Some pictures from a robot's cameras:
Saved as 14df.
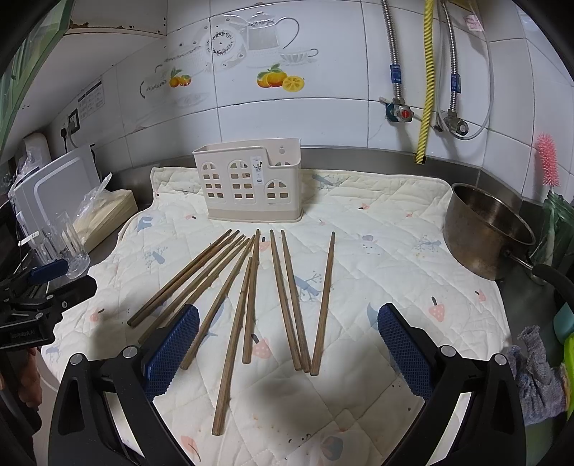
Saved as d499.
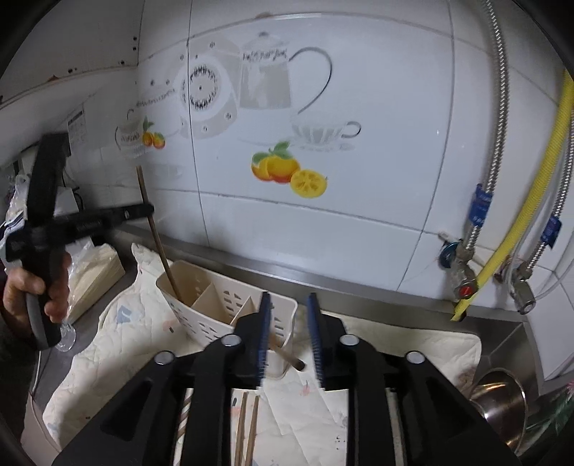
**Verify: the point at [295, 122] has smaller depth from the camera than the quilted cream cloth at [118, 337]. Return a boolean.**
true

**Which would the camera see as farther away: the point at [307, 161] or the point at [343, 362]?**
the point at [307, 161]

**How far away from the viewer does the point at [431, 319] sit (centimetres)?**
28.2 centimeters

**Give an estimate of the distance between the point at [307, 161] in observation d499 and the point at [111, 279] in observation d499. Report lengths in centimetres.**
55.3 centimeters

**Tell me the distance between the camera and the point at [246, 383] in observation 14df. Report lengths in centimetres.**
17.6 centimeters

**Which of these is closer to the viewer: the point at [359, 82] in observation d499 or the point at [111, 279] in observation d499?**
the point at [359, 82] in observation d499

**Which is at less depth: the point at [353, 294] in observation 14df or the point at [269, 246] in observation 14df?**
the point at [353, 294] in observation 14df

